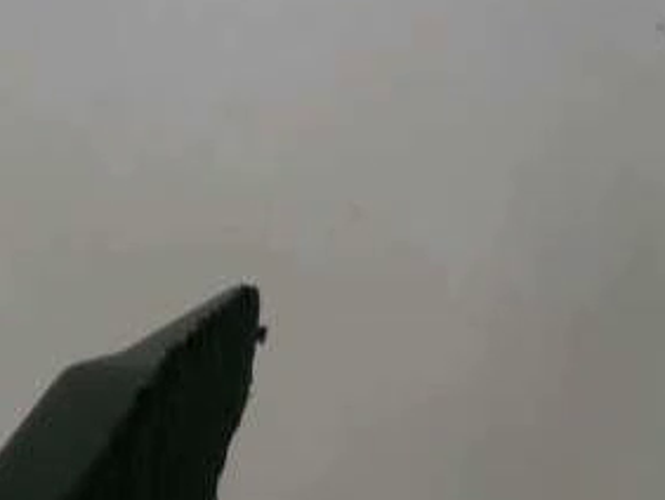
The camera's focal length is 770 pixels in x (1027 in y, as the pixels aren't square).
[request] Does the spot at pixel column 321, row 137 fall at a range of less than 60 centimetres from the camera? Yes or no?
[reply] Yes.
[request] I want to know how far the spot at pixel column 126, row 67 is from the camera. Use centimetres.
[reply] The spot at pixel column 126, row 67 sits about 37.2 centimetres away.
[request] Camera-to-spot at pixel column 656, row 152 range (centimetres)?
[reply] 34.1 centimetres or so.
[request] From the camera, how far is the spot at pixel column 154, row 126 (centimetres)?
[reply] Around 37.4 centimetres.
[request] More than 21 centimetres between the camera and the spot at pixel column 590, row 104? Yes or no?
[reply] Yes.
[request] Let me know the depth of the spot at pixel column 538, row 71. Use centimetres.
[reply] Close to 34.5 centimetres.
